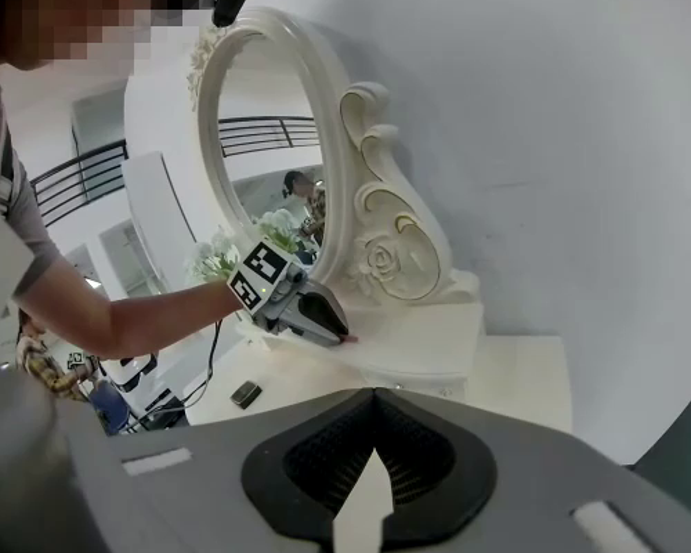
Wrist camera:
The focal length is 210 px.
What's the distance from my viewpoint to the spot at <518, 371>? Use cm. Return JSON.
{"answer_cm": 22.5}
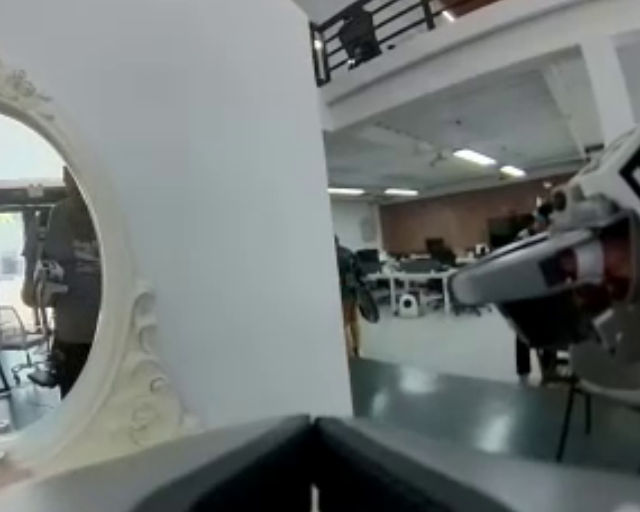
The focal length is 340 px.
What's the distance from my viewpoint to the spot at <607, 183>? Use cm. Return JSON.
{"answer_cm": 20.2}
